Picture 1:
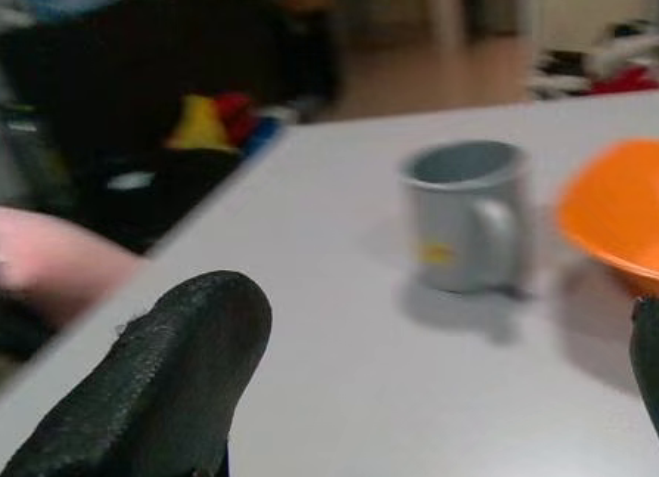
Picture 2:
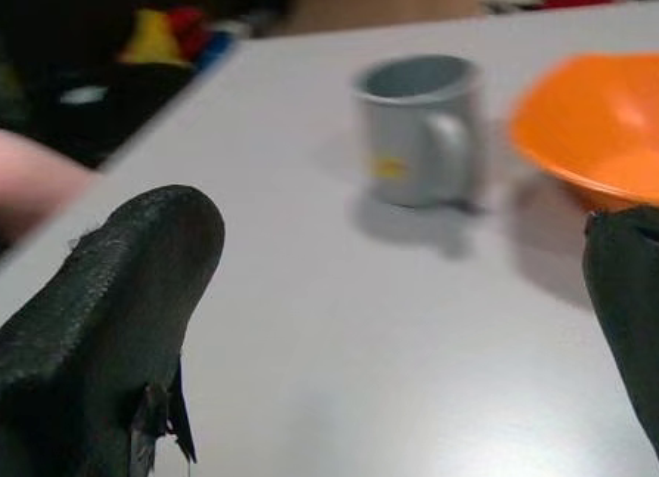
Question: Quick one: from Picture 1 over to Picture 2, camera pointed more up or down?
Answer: Down

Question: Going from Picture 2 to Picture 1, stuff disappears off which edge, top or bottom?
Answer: Bottom

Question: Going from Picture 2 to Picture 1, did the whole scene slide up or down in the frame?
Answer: Down

